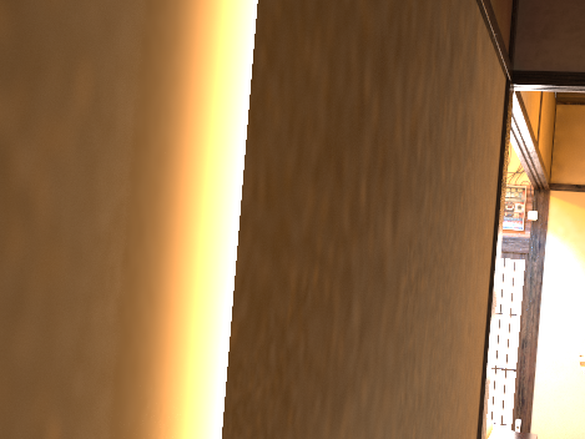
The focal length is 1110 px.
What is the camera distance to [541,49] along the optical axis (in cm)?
385

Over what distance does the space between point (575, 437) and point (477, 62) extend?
5.12 metres

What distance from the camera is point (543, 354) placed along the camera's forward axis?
755cm

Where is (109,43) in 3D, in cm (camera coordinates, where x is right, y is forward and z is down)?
(-15, 89, -14)

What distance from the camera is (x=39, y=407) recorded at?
0.80 metres

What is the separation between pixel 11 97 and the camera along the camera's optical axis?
737 millimetres

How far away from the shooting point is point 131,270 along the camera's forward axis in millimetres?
964

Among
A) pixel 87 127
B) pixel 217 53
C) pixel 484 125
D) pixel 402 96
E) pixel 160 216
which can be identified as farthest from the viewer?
pixel 484 125

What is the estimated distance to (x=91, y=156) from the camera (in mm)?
867

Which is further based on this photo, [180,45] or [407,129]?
[407,129]

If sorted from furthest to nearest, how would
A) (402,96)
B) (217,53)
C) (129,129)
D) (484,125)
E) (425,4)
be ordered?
(484,125) → (425,4) → (402,96) → (217,53) → (129,129)

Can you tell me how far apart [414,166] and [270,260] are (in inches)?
36.4

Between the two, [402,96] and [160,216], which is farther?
[402,96]

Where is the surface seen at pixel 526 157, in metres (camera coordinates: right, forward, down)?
(1.26, 6.02, -0.33)

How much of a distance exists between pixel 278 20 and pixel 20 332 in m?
0.50

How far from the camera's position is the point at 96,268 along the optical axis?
0.89m

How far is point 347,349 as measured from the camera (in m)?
1.58

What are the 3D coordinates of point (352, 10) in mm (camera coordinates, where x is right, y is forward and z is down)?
(78, 1461, -273)

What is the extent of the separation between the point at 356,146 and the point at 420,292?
0.76 m

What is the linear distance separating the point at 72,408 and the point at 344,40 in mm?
724

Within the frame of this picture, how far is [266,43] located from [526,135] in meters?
4.11

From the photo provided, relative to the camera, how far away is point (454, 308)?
282 cm

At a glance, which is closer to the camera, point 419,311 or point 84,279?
point 84,279
